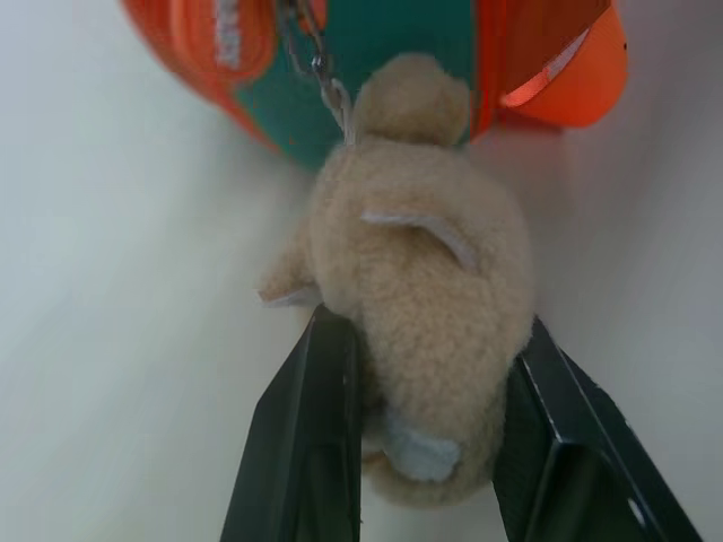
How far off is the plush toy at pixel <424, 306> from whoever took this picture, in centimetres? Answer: 7 centimetres
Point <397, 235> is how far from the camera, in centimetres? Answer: 7 centimetres
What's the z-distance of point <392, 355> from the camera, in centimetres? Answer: 7 centimetres
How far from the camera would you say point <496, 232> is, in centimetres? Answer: 7 centimetres
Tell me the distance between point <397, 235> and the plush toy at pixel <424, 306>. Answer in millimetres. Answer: 14 millimetres
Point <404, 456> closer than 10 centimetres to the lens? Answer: yep
